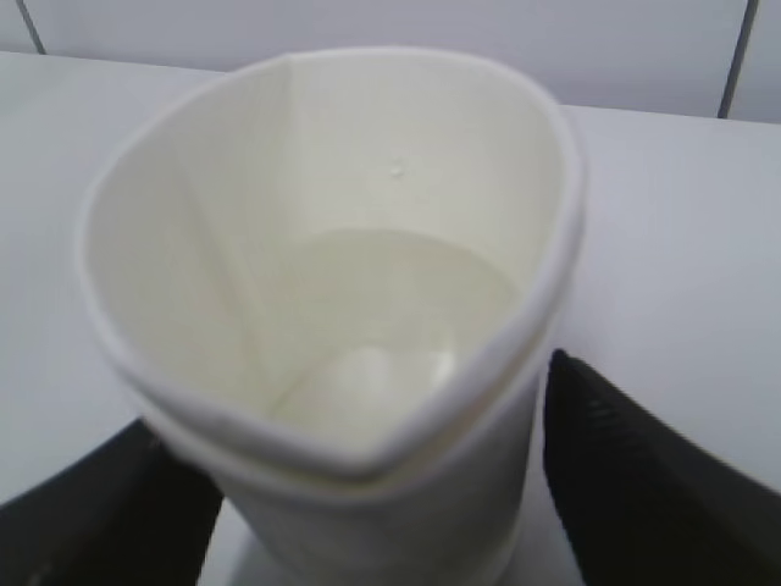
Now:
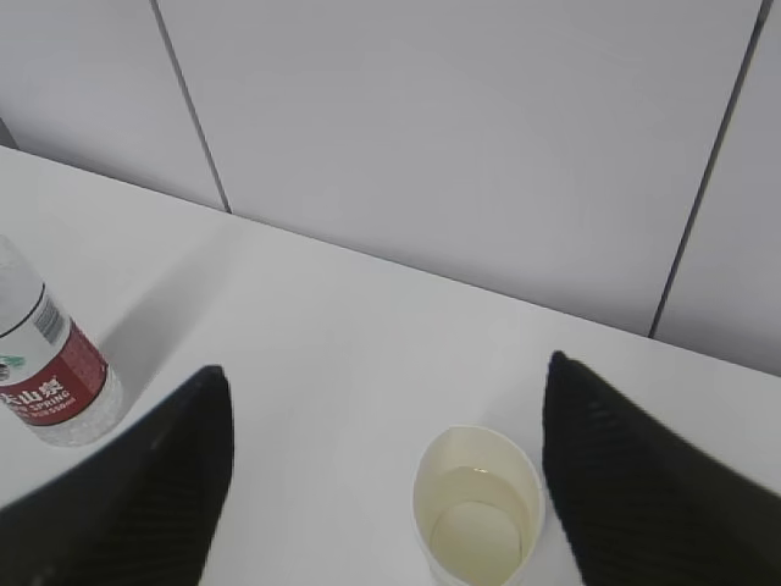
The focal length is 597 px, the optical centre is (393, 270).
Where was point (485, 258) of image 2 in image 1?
[425, 30]
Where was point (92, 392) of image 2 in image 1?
out of view
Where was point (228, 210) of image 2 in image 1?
[42, 51]
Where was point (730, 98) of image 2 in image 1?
out of view
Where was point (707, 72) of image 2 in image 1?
out of view
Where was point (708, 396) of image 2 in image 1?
out of view
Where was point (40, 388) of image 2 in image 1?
out of view
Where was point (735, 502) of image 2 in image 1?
on the gripper
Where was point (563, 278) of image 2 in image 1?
[559, 36]
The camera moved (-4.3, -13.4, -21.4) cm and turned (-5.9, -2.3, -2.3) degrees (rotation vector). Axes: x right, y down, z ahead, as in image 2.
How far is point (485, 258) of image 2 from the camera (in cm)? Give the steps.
Same point in image 1: (425, 30)
Lens distortion: small
Corrected for the turn = (425, 30) rotated by (5.9, 2.3, 2.3) degrees = (463, -44)
Shift in y = -44 - 258 = -302 px
Pixels from centre = -44 - 270 = -314 px
Depth = (focal length × move down - pixels from centre × move ahead) / shift = (597 × (-13.4) - (-314) × (-21.4)) / (-302) = (-7999.8 - 6719.6) / (-302) = -14719.4 / (-302) = 48.7 cm
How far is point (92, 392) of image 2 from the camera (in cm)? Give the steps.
Same point in image 1: out of view, so can't triangulate
Depth by eye ≈ 42.0 cm
